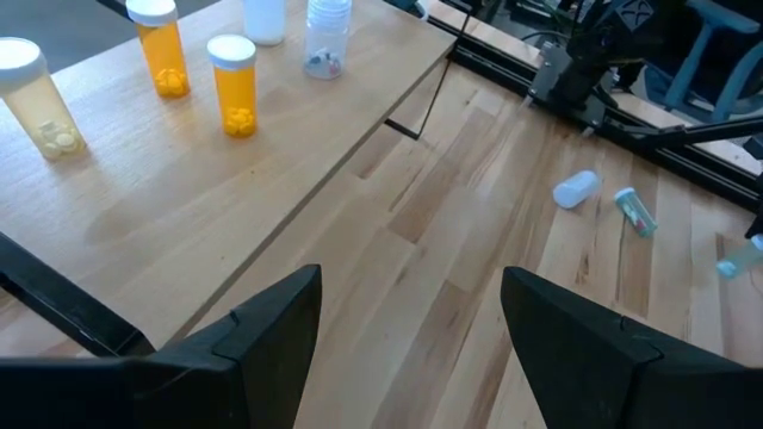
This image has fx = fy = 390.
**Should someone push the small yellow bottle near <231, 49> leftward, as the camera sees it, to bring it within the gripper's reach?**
no

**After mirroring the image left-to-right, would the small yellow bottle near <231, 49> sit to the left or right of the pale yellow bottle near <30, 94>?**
left

